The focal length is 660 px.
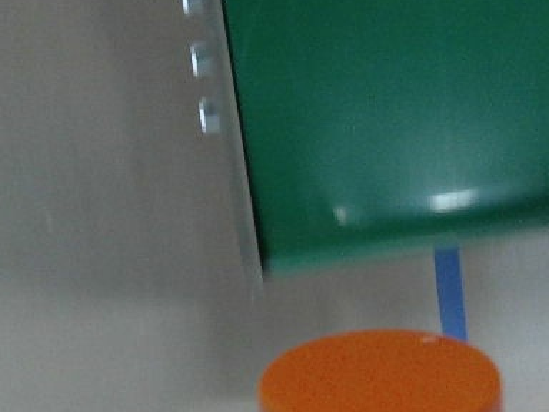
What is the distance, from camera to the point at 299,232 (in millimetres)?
176

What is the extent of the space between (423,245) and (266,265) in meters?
0.043

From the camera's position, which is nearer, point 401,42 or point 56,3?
point 401,42

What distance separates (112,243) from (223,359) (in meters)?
0.061

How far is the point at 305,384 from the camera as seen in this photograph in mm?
137

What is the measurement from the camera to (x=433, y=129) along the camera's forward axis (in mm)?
172

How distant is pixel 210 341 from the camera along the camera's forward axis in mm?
255

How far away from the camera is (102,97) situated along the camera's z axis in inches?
9.47

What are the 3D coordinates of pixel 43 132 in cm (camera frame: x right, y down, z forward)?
(-8.0, -2.6, 24.2)

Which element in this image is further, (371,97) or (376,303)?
(376,303)

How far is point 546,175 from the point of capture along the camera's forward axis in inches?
6.90

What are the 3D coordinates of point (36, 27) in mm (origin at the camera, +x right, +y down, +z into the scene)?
(-81, -60, 236)

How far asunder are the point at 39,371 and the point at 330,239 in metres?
0.140

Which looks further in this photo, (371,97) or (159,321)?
(159,321)

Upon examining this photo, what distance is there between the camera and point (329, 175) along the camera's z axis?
0.568ft

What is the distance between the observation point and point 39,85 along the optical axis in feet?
0.785

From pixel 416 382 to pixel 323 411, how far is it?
2.2cm

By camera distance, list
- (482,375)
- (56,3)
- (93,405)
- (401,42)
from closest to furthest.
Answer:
(482,375) < (401,42) < (56,3) < (93,405)

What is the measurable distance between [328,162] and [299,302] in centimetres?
9.5

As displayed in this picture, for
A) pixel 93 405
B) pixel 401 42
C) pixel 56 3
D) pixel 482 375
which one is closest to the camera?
pixel 482 375

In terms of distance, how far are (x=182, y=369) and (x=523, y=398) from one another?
0.140m

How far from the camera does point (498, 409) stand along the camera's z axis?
130mm

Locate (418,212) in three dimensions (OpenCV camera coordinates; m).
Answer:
(0.039, 0.002, 0.176)
